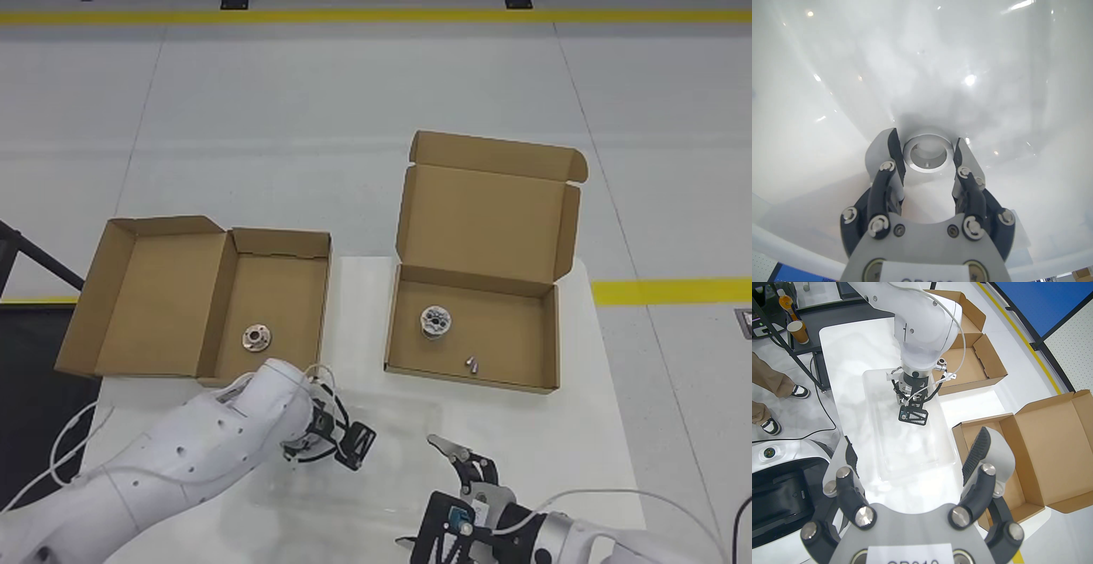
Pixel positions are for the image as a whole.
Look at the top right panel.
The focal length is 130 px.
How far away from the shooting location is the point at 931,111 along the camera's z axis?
0.11 m

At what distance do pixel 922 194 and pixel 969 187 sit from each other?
4.54 inches

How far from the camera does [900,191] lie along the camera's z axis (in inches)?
3.81

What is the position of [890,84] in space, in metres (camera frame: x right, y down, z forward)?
(-0.025, -0.046, 0.102)

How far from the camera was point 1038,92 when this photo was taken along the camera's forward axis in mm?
102

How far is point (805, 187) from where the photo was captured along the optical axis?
186 millimetres

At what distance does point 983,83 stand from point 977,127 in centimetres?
4.0

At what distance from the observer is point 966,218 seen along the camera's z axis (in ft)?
0.20

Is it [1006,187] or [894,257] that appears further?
[1006,187]

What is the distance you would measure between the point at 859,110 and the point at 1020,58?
5.37 inches

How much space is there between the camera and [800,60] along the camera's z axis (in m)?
0.09

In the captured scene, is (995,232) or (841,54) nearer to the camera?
(995,232)

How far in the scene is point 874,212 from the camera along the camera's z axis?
0.07m

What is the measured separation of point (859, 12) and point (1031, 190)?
276 millimetres

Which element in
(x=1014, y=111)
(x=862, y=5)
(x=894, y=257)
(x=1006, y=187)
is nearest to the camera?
(x=894, y=257)

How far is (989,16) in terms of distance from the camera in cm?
7.6

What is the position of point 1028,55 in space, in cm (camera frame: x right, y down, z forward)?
(8.0, -6.4, 8.8)
